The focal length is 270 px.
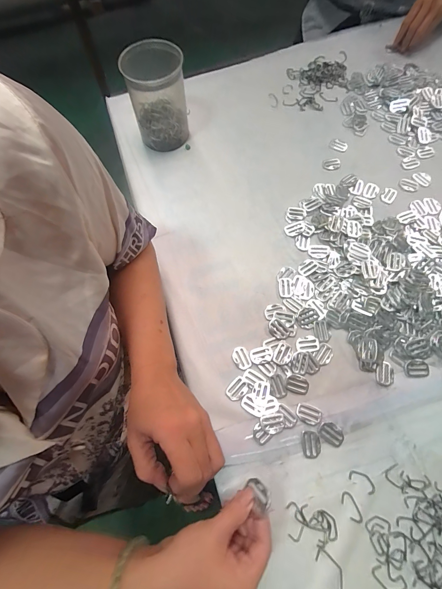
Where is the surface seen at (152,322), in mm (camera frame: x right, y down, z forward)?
(-83, 34, 322)

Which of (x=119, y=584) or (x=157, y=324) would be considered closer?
(x=119, y=584)

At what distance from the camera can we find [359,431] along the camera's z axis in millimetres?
377

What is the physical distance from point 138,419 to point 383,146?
65.0 centimetres

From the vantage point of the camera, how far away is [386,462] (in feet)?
1.197

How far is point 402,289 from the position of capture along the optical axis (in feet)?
1.387

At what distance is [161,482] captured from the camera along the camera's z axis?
0.241 meters

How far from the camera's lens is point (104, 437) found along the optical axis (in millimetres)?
313

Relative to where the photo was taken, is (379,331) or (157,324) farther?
(379,331)

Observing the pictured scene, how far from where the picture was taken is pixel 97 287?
232 mm

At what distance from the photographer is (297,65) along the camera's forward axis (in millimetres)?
641

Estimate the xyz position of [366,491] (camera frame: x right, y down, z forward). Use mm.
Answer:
(183, 250, 352)

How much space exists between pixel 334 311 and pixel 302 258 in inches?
4.02

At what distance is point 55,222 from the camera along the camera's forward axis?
7.44 inches

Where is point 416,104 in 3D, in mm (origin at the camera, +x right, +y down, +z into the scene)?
(389, -381, 581)

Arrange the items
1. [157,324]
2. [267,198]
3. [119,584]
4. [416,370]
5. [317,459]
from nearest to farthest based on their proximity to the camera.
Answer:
[119,584] → [157,324] → [317,459] → [416,370] → [267,198]

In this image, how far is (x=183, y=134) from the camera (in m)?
0.548

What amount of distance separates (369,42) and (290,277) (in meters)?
0.642

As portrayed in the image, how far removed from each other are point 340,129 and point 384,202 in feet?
0.615

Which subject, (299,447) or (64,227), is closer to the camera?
(64,227)

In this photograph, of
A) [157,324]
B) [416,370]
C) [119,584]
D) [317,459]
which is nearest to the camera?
[119,584]

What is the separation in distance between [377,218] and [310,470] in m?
0.418

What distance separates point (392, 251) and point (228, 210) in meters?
0.284
